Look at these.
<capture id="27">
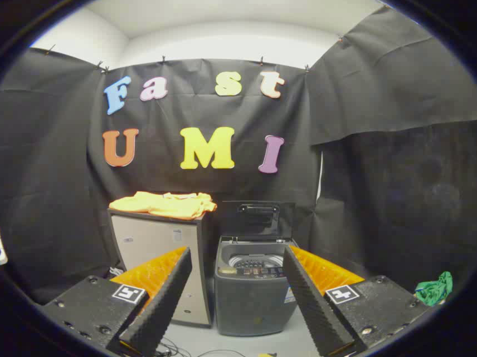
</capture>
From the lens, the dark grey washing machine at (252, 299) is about 585 mm away.
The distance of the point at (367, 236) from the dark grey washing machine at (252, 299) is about 687 mm.
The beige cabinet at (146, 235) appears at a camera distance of 565 mm.
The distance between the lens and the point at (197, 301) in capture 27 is 630 mm.
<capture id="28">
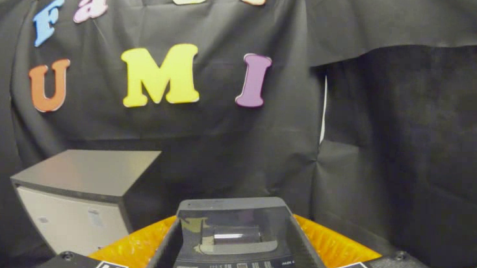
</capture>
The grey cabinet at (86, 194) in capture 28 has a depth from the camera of 307 mm.
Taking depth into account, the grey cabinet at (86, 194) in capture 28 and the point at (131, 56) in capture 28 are 764 mm apart.
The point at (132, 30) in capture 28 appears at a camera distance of 778 mm.
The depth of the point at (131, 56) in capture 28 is 806 mm.
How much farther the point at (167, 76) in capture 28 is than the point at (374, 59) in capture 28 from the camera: 267 mm.
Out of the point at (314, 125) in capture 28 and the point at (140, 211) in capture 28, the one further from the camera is the point at (314, 125) in capture 28.
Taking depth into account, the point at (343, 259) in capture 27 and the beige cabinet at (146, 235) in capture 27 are 1078 mm apart.
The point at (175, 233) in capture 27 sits 570 mm from the camera.
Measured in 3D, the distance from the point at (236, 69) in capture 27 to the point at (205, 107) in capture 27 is 437 mm.
